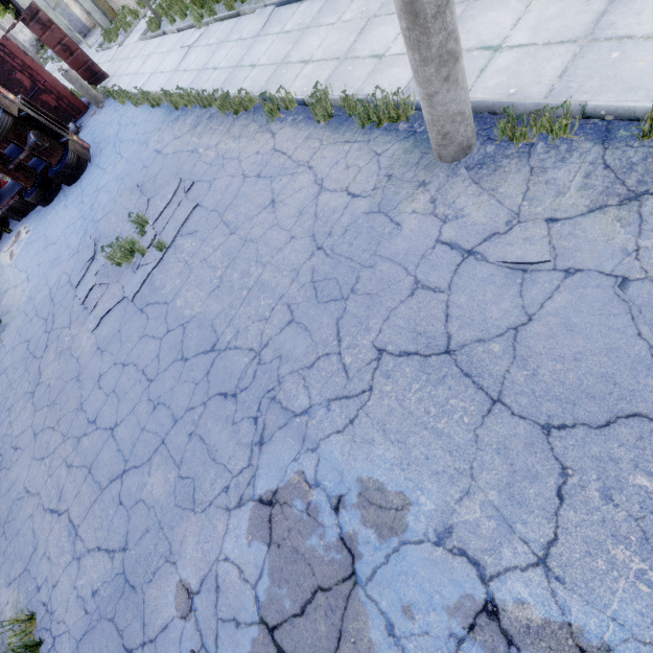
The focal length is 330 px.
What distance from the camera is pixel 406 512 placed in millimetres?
2883

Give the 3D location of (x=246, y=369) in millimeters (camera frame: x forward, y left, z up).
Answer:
(4432, 1069, -569)

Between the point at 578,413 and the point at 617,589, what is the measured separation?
3.66ft

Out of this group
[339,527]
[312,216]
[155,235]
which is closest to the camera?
[339,527]

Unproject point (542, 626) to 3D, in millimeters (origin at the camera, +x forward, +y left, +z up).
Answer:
(2237, -1453, -2014)

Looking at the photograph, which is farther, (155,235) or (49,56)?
(49,56)

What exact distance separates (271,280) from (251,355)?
115cm

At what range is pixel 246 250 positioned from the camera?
5445 millimetres

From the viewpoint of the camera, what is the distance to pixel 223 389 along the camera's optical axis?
4.49 meters

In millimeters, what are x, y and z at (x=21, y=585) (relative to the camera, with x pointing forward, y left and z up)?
(4929, 4544, -3860)

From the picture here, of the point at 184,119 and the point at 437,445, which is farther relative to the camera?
the point at 184,119

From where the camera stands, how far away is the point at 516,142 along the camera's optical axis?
3.78m

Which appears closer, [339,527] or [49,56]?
[339,527]

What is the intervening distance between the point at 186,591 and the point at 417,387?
333 cm

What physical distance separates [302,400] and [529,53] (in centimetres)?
509

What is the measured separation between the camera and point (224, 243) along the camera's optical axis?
5.82 meters

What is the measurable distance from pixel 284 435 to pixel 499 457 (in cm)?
216

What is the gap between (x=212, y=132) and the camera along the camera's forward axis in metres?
7.83

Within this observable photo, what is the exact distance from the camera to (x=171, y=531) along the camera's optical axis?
4.00 m

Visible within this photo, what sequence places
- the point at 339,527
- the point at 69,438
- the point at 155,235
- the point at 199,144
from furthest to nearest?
1. the point at 199,144
2. the point at 155,235
3. the point at 69,438
4. the point at 339,527

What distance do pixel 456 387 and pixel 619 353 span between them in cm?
123

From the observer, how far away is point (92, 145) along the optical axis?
41.2 ft

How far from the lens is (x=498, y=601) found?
7.83ft
